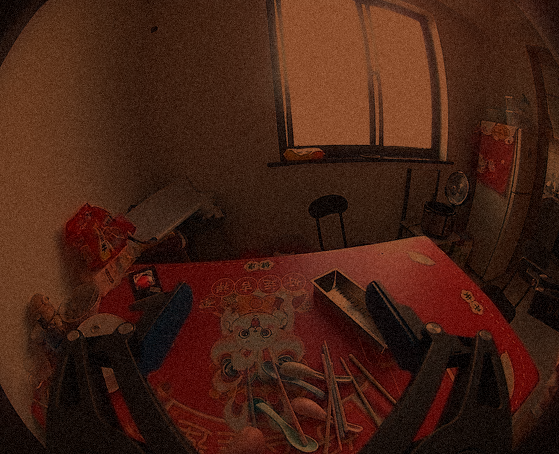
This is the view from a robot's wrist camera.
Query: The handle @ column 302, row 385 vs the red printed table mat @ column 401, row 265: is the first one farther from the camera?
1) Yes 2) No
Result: 2
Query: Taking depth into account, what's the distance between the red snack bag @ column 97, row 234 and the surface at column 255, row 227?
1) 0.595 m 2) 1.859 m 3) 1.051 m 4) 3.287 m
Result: 3
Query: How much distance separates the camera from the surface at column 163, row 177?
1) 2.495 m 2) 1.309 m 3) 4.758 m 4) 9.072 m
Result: 2
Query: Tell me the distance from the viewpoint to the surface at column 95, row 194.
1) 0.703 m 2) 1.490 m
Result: 1
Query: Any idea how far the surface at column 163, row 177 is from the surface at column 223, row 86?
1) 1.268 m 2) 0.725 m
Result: 2
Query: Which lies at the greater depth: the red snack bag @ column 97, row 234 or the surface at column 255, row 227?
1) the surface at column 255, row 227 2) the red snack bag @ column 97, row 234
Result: 1
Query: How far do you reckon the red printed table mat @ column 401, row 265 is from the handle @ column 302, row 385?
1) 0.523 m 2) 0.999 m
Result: 1
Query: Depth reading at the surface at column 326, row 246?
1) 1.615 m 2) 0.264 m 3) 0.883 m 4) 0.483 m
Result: 1
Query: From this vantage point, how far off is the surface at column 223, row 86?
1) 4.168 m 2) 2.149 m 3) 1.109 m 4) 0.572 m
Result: 3
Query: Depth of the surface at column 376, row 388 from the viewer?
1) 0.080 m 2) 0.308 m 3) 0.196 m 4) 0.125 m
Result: 2
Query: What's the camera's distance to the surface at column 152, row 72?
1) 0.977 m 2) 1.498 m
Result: 1
